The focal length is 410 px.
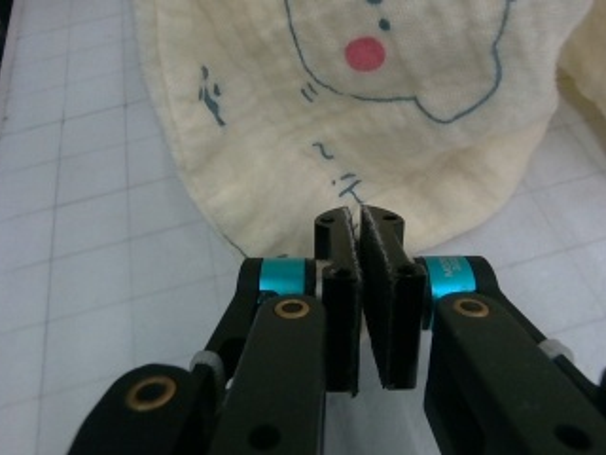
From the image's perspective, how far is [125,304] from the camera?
11.4 cm

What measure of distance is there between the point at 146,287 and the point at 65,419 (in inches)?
1.44

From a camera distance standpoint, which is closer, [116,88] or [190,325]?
[190,325]

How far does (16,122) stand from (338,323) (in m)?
0.150

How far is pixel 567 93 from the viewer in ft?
0.445

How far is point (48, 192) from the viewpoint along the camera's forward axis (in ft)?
0.448

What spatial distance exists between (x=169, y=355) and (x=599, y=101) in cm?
14.9

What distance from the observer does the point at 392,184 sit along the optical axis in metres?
0.101

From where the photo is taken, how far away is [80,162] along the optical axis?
0.142 metres

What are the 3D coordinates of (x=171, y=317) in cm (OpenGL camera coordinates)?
(-3.5, -2.4, -11.1)

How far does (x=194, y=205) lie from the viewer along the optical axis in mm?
128

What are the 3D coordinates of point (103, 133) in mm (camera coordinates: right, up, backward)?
(-71, 33, -147)

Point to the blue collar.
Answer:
(459, 273)

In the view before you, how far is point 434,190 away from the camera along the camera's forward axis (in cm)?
10.6

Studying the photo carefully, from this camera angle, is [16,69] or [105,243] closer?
[105,243]

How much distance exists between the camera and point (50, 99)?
159 millimetres

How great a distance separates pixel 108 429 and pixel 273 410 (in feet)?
0.067
